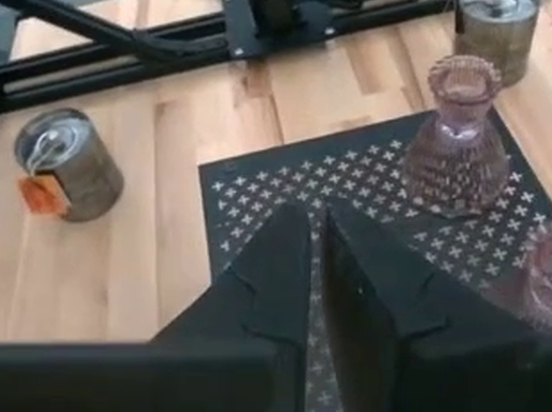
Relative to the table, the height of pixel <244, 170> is 13.8 cm.
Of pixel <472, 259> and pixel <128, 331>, pixel <472, 259> is higher.
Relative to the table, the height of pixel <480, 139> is 18.2 cm.
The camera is 46.9 cm above the table.
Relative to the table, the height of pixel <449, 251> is 13.7 cm.
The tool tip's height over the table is 37.4 cm.
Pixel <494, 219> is 13.7 cm above the table.
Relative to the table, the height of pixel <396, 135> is 13.6 cm.
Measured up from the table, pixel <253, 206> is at 13.8 cm.
